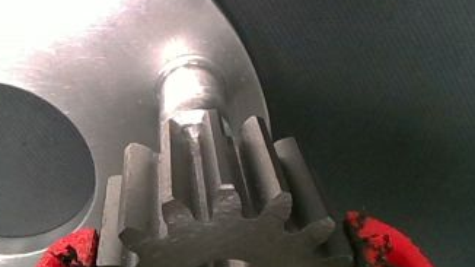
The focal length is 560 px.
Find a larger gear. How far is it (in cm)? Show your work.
Pixel: (225, 247)
Opposite edges: (101, 241), (350, 251)
Apparent span = sqrt((350 - 101)^2 + (251 - 241)^2) = 249 px
Physical span: about 3.7 cm
Distance from the camera = focal length * physical span / apparent span = 560 * 3.7 / 249 = 8.3 cm
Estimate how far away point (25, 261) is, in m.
0.151
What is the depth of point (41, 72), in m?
0.126
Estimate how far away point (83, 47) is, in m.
0.124
